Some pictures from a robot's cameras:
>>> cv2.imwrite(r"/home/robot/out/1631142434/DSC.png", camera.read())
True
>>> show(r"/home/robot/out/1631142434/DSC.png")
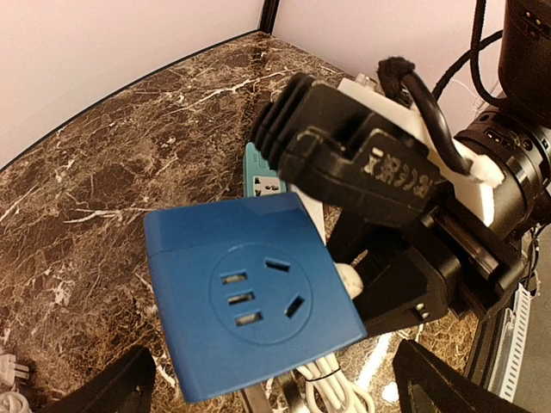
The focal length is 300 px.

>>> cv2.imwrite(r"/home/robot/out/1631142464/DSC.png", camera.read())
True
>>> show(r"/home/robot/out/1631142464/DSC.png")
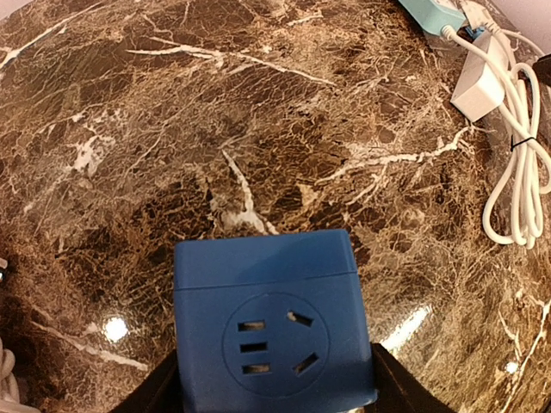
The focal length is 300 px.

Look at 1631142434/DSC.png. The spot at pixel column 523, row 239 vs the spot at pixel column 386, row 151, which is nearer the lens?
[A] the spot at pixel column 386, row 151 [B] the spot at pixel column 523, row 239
A

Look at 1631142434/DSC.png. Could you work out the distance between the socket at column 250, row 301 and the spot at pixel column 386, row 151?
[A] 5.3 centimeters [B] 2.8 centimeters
A

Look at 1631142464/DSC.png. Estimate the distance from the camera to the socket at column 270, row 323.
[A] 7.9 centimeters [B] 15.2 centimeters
A

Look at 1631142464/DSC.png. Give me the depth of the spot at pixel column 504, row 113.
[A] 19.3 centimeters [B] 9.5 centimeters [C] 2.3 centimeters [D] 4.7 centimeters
A

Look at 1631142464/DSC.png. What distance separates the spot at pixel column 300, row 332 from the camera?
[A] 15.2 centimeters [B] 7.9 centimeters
B

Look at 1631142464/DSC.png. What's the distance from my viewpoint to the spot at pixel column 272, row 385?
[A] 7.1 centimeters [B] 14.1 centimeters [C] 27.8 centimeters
A

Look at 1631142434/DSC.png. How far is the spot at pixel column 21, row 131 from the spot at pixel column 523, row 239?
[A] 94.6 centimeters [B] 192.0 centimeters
A

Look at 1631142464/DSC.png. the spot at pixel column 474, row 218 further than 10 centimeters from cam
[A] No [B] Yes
B

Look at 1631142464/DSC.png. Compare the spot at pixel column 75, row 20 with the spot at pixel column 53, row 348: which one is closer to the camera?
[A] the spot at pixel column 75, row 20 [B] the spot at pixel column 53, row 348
B

